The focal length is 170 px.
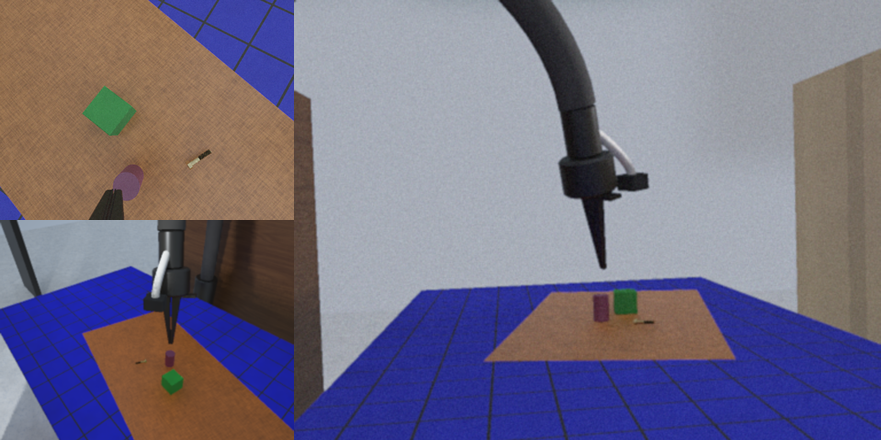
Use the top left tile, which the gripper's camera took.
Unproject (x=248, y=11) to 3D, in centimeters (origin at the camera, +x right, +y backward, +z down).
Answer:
(11.8, -19.3, -11.5)

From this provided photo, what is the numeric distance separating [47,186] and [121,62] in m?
0.16

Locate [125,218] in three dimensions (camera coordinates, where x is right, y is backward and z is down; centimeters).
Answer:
(-2.2, -17.1, 11.1)

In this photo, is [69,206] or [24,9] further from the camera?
[24,9]

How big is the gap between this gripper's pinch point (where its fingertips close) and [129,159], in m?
0.07

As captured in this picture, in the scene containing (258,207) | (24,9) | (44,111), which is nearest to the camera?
(258,207)

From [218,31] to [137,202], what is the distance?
0.21 meters

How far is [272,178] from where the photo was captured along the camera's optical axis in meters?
0.17

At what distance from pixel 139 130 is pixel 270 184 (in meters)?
0.14

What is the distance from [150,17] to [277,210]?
246 mm

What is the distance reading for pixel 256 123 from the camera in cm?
17.4

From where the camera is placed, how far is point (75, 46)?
0.20 m

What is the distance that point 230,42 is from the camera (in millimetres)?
189

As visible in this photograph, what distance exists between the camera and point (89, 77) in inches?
7.68

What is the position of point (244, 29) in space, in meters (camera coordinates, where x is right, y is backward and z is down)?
(0.112, -0.190, -0.092)

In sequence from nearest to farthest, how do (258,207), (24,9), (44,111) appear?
(258,207), (44,111), (24,9)

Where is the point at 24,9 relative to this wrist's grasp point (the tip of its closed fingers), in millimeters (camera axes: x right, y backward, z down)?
(-138, -110, -182)

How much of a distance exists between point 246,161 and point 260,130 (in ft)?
0.12

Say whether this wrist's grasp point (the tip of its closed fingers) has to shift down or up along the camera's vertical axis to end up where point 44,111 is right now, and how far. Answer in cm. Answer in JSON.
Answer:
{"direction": "up", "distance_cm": 5.1}

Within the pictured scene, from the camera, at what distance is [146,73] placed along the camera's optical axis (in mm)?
191

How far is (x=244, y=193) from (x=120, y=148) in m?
0.13

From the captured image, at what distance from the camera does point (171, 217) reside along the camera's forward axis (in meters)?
0.17

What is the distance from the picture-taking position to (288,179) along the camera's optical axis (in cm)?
16.5

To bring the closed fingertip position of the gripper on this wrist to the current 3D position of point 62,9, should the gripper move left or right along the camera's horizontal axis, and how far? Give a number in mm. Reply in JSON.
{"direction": "left", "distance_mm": 87}

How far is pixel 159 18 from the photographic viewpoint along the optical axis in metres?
0.20

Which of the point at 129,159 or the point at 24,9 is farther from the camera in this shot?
the point at 24,9
